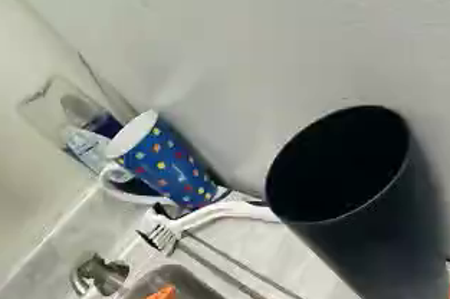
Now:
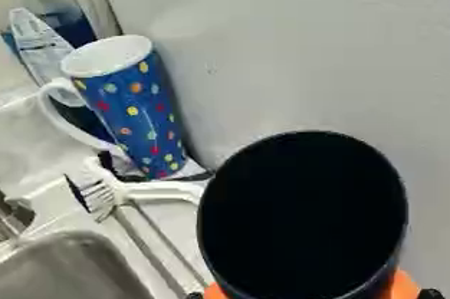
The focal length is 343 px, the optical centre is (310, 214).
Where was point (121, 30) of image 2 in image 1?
[137, 113]
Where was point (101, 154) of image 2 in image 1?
[154, 206]
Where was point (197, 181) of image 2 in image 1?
[224, 198]
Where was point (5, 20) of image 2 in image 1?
[61, 140]
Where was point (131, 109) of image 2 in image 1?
[160, 165]
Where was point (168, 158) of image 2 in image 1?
[201, 191]
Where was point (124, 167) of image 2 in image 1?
[174, 211]
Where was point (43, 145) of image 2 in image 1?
[119, 217]
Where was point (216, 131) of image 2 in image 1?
[223, 155]
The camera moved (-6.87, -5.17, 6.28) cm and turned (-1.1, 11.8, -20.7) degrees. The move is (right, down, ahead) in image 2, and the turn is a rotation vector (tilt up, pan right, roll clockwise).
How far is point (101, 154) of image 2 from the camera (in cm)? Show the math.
Match in image 1: (154, 206)
Lens distortion: small
Without the rotation = (154, 206) rotated by (1.1, -11.8, 20.7) degrees = (76, 123)
Disparity in y = 123 - 154 = -31 px
Pixels from centre = 123 - 214 = -91 px
Depth = (focal length * move down - pixels from centre * move ahead) / disparity = (343 * (-5.17) - (-91) * 6.28) / (-31) = (-1773.31 - (-571.48)) / (-31) = -1201.83 / (-31) = 38.8 cm
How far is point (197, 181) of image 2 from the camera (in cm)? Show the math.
Match in image 1: (224, 198)
Lens distortion: small
Without the rotation = (224, 198) rotated by (1.1, -11.8, 20.7) degrees = (159, 145)
Disparity in x = 159 - 197 = -38 px
Pixels from centre = 159 - 310 = -151 px
Depth = (focal length * move right - pixels from centre * move ahead) / disparity = (343 * (-6.87) - (-151) * 6.28) / (-38) = (-2356.41 - (-948.28)) / (-38) = -1408.13 / (-38) = 37.1 cm
